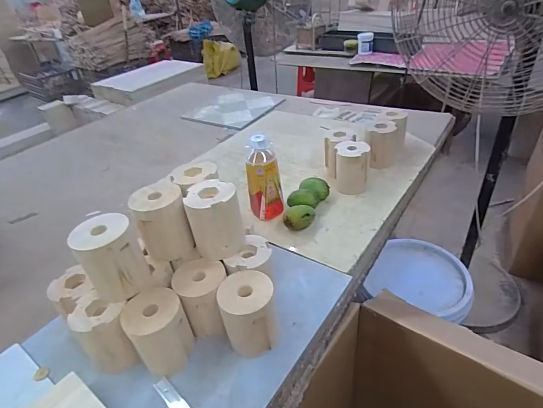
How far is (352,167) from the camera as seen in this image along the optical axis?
0.76 meters

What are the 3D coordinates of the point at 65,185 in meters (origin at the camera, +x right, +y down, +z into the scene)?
(-0.569, -0.050, 0.962)

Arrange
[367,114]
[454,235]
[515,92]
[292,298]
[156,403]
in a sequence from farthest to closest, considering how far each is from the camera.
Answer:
[454,235], [367,114], [515,92], [292,298], [156,403]

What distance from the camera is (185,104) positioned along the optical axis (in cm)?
133.6

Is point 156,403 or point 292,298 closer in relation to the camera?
point 156,403

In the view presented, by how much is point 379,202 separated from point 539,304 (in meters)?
0.94

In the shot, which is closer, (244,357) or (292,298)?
(244,357)

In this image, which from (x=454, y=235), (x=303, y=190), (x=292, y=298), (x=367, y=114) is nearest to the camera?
(x=292, y=298)

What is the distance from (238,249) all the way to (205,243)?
56mm

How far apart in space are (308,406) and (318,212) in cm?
63.9

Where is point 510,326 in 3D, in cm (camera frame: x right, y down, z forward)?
(80.8, 41.6, 117.9)

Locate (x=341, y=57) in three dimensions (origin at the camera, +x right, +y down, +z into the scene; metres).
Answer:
(0.364, -0.768, 1.822)

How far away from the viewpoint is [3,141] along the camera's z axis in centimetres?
167.9

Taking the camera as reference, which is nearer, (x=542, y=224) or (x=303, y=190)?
(x=303, y=190)

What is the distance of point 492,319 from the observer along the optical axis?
3.948ft

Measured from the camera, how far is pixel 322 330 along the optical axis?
0.55 m

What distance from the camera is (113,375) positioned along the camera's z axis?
503mm

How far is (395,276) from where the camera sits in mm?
1031

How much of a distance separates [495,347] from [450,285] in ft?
1.02

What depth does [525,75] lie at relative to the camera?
864 mm

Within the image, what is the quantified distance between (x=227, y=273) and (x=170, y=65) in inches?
64.18

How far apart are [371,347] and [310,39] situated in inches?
65.33

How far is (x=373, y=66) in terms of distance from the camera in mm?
1712
